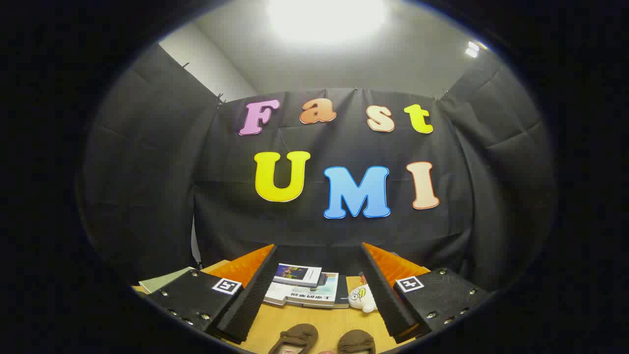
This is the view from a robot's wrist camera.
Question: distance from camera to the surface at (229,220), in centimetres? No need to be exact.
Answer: 86

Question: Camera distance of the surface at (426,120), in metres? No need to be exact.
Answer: 0.87

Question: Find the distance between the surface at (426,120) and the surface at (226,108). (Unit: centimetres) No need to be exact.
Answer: 156

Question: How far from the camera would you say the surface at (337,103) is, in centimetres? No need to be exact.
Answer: 96

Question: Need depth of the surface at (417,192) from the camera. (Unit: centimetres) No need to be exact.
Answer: 78

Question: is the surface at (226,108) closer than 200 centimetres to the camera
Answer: yes

